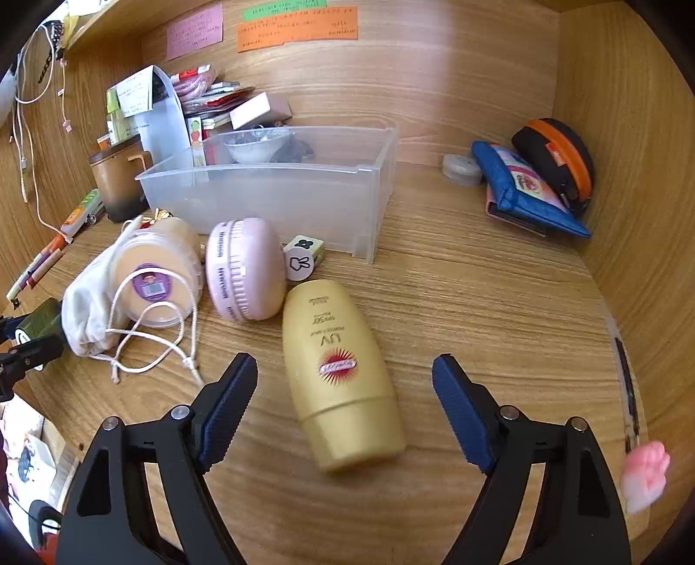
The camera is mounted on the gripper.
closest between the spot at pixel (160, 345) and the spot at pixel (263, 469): the spot at pixel (263, 469)
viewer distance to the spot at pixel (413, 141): 0.370 meters
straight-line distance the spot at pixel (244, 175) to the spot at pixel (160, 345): 0.139 meters
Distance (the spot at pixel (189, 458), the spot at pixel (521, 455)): 0.088 meters
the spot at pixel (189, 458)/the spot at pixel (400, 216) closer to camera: the spot at pixel (189, 458)
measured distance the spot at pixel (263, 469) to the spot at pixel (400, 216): 0.248 meters
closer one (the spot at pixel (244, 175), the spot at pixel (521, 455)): the spot at pixel (521, 455)
